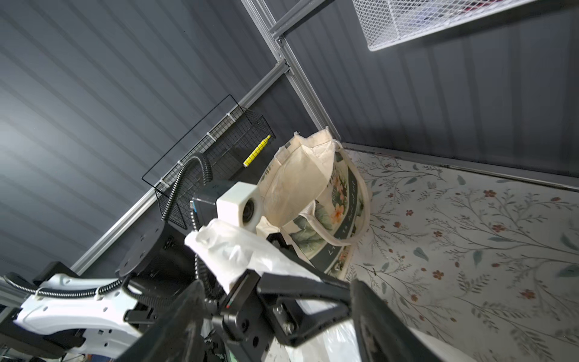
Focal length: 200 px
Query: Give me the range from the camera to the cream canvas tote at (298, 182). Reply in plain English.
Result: About 579 mm from the camera.
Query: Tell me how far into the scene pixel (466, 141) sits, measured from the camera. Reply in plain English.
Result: The depth is 471 mm.
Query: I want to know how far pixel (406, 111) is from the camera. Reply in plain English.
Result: About 534 mm.
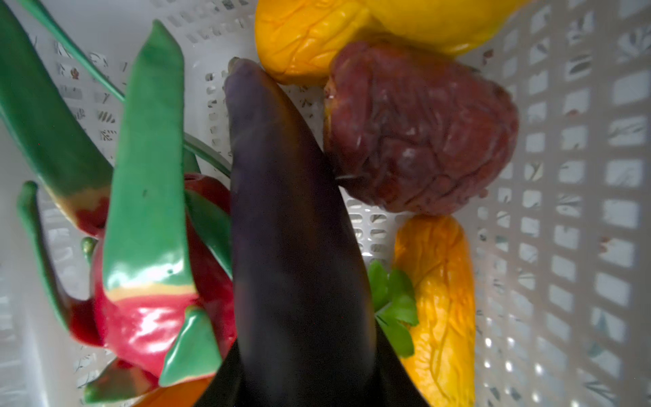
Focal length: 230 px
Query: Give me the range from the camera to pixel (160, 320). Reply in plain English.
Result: About 86 mm from the camera.
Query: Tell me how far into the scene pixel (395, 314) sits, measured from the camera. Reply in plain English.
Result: The depth is 109 mm.
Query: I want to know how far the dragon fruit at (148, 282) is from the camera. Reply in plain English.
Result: About 78 mm.
